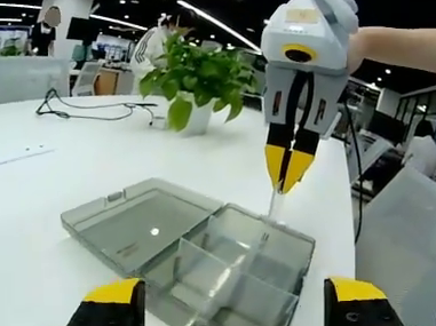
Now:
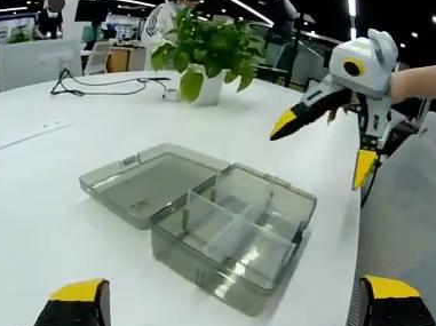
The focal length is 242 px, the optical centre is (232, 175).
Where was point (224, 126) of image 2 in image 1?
[213, 158]
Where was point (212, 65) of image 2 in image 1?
[202, 94]
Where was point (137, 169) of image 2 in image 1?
[123, 206]
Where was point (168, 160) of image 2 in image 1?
[156, 198]
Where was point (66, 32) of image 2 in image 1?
[58, 49]
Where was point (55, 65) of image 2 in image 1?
[44, 82]
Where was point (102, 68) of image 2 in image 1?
[90, 89]
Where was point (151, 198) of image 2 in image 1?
[139, 242]
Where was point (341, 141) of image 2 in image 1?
[334, 174]
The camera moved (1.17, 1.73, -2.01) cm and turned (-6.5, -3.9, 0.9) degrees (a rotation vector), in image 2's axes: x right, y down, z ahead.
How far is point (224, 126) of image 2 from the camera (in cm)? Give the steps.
Match in image 1: (213, 158)
Lens distortion: small
With the camera's turn undone = (213, 158) rotated by (6.5, 3.9, -0.9) degrees = (229, 130)
Disparity in x = 229 - 224 = 5 px, too small to triangulate
Estimated depth ~ 58.7 cm
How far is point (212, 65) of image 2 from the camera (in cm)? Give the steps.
Match in image 1: (202, 94)
Lens distortion: too large to triangulate
Estimated depth ~ 64.6 cm
